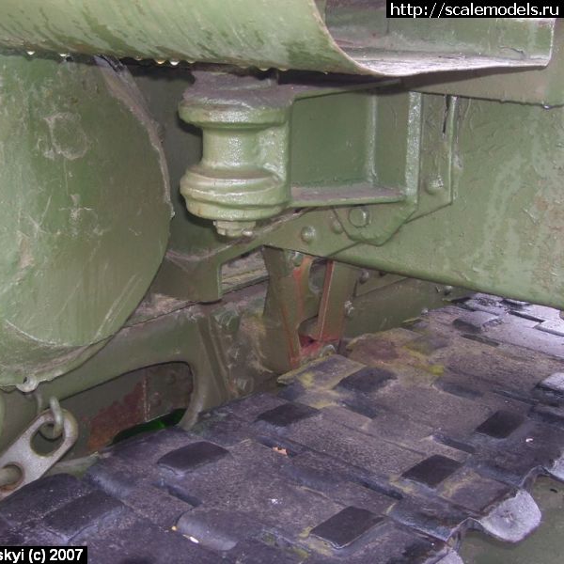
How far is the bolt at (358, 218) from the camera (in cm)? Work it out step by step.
Opposite edges: (347, 217), (370, 217)
Physical size ≈ 2.9 cm
Size in pixels = 370 − 347 = 23 px
Focal length ≈ 1000 px
Depth = focal length × physical size / size in pixels = 1000 × 2.9 / 23 = 126.1 cm
